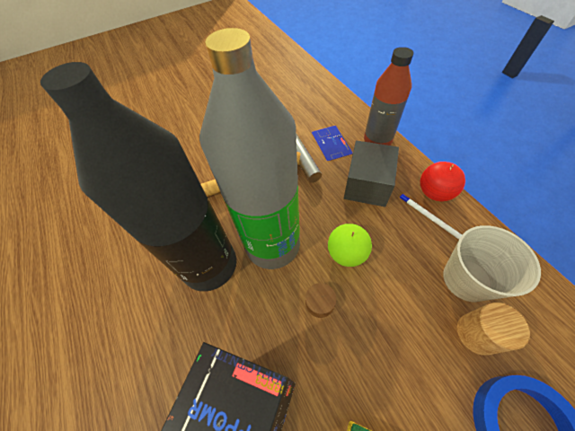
Operator: which one closer to camera, the bottle at column 390, row 99 or the card at column 331, row 143?
[A] the card
[B] the bottle
Robot: [B]
Operator: which one closer to camera, the point at column 269, row 237 or the point at column 242, row 71?
[A] the point at column 242, row 71
[B] the point at column 269, row 237
Robot: [A]
Operator: which one closer to camera, the cylinder at column 320, row 300 or the point at column 438, row 189?
[A] the point at column 438, row 189
[B] the cylinder at column 320, row 300
Robot: [B]
Operator: which one closer to camera, the point at column 549, row 39 or the point at column 566, row 426?
[A] the point at column 549, row 39
[B] the point at column 566, row 426
Robot: [B]
